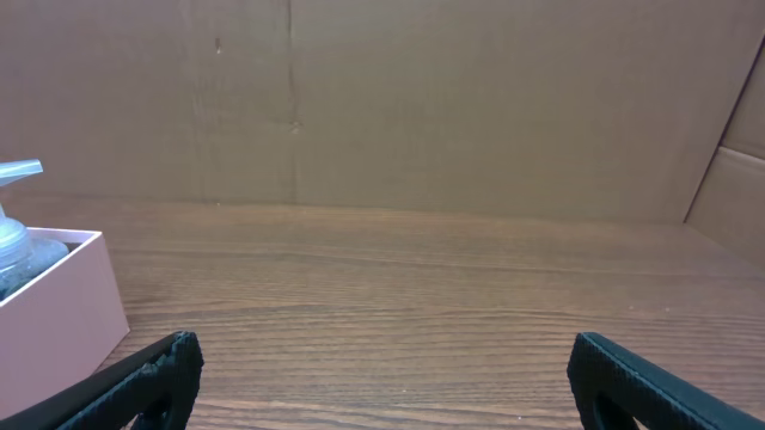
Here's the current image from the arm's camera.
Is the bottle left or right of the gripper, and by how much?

left 9.9in

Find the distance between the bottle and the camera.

10.8in

